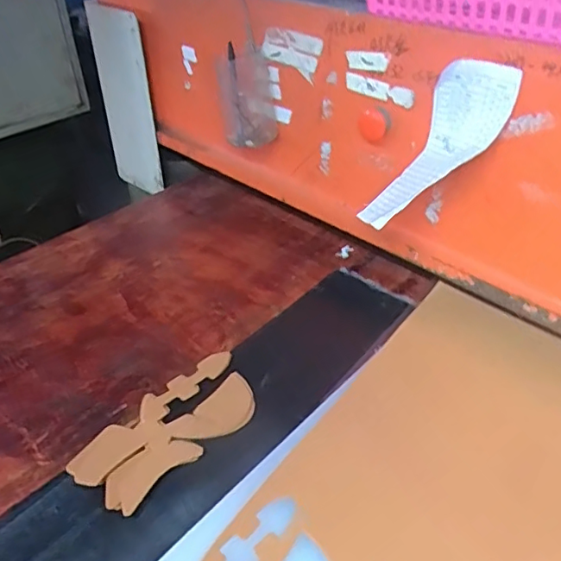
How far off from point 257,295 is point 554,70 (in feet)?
1.452

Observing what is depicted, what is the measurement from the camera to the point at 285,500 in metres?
0.505

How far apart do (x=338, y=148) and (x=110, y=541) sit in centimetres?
52.4

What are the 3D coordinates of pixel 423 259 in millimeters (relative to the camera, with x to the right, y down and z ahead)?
(174, -26, 685)

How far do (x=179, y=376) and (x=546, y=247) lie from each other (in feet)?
1.381

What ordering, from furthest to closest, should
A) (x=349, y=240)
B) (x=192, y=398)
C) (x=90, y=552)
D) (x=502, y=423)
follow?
(x=349, y=240) → (x=192, y=398) → (x=502, y=423) → (x=90, y=552)

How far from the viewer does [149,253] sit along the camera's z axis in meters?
0.877

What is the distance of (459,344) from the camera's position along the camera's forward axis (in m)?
0.636

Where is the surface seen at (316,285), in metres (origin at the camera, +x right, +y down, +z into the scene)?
(0.050, 0.007, 0.786)

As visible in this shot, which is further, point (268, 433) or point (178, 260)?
point (178, 260)

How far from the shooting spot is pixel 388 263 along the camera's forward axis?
815 millimetres

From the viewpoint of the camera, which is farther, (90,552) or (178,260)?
(178,260)

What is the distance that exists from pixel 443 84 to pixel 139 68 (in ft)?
2.080

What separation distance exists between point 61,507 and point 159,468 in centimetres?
9.5

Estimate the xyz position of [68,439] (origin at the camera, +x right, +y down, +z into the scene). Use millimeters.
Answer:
(-228, 171, 605)

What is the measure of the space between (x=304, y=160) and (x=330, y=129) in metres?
0.066

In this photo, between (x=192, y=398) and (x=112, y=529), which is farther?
(x=192, y=398)

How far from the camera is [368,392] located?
1.952ft

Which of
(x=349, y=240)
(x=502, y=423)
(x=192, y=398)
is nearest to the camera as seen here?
(x=502, y=423)

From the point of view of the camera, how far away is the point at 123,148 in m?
1.083

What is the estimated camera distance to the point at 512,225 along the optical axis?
0.591m

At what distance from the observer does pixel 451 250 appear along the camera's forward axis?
2.156ft

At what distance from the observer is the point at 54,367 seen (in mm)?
695
